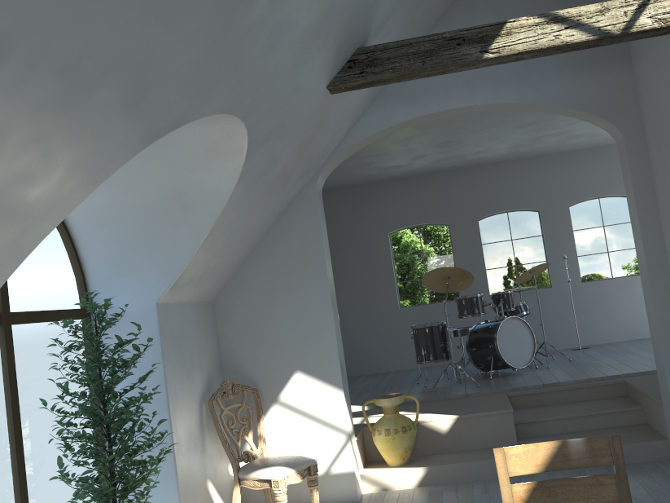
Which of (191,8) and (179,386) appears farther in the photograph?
(179,386)

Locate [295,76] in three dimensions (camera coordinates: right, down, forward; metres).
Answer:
(-0.24, -1.06, 4.36)

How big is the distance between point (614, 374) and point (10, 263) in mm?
6148

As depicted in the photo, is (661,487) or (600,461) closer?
(600,461)

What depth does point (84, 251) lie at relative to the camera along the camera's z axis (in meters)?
5.14

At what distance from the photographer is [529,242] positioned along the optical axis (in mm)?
10959

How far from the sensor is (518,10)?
596 cm

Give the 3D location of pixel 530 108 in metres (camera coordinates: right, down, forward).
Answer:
(1.66, -1.22, 6.05)

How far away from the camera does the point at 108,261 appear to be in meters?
5.15

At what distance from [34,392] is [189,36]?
2.54m

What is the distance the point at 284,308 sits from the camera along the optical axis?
243 inches

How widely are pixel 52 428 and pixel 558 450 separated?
3255 millimetres

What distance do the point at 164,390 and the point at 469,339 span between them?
15.7ft

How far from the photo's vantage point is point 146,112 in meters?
3.26

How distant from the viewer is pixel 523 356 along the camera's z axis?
340 inches

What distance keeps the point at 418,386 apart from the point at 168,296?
14.4 ft

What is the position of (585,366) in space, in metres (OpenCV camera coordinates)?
(2.94, 1.35, 8.37)

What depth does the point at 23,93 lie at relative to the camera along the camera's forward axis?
251 centimetres

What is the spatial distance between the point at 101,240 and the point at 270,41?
2.11m

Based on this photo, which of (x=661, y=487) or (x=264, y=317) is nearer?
(x=661, y=487)

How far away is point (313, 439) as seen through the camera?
19.9ft

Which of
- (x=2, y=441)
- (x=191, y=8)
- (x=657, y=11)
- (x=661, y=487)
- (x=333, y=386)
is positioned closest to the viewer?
(x=191, y=8)

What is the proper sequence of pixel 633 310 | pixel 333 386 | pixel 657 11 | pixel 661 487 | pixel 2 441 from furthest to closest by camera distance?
pixel 633 310
pixel 333 386
pixel 661 487
pixel 657 11
pixel 2 441
